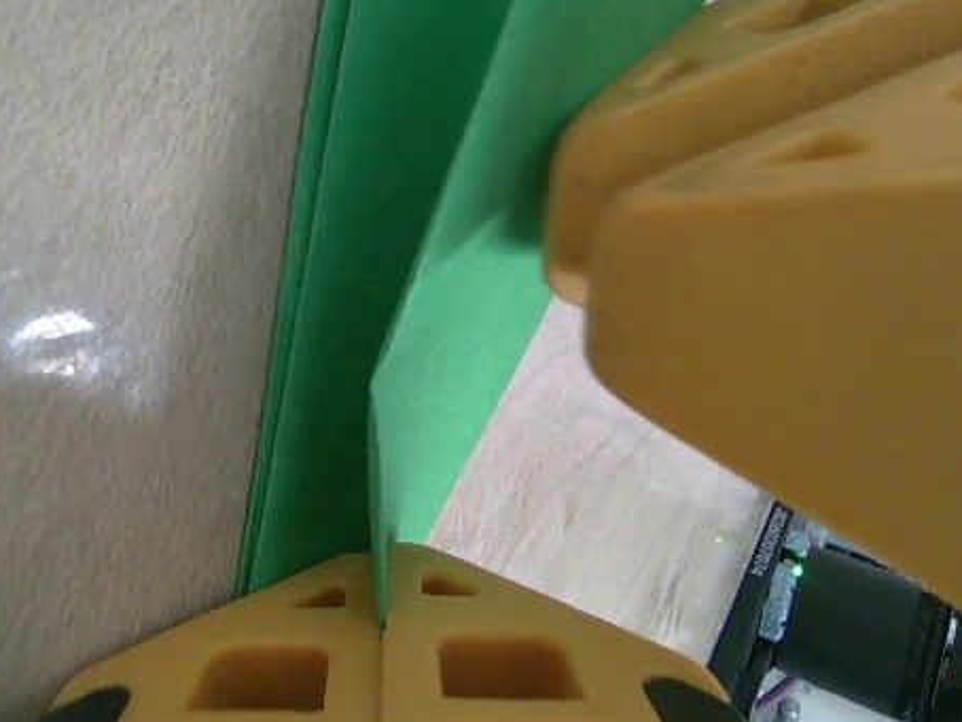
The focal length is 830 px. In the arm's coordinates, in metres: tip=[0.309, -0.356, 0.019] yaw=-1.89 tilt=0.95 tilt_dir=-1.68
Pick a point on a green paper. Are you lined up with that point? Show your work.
Green paper: pixel (486, 98)
Spot straight below the gripper: (343, 567)
Error right in the image ~ -0.002 m
Error up in the image ~ 0.054 m
Image right, in the arm's axes = (cos(yaw), sin(yaw)) = (cos(-1.89), sin(-1.89)) = (-0.314, -0.949)
Image up, in the arm's axes = (-sin(yaw), cos(yaw)) = (0.949, -0.314)
Move = error right * image right + error up * image up = -0.002 * (-0.314, -0.949) + 0.054 * (0.949, -0.314) = (0.052, -0.015) m
Target = tip + move = (0.309, -0.356) + (0.052, -0.015) = (0.361, -0.371) m
Distance to move = sqrt(0.052**2 + (-0.015)**2) = 0.054 m
Lined up (within 0.02 m)? 0.054 >= 0.02, so no
